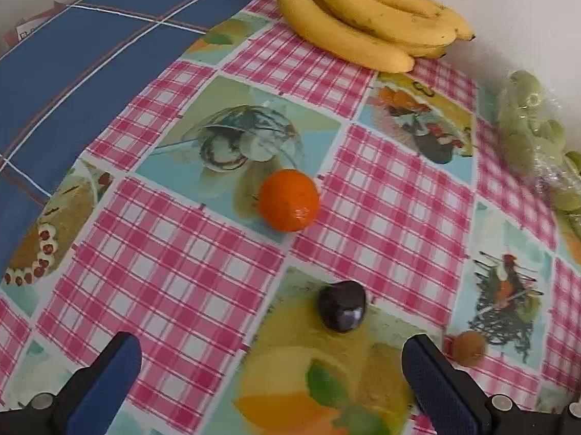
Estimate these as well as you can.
gripper opening for the dark cherry (centimeters) = 3
point-to-point distance the dark cherry near (342, 305)–the brown longan near (470, 346) (centimeters) = 10
estimated depth of the dark cherry (centimeters) = 17
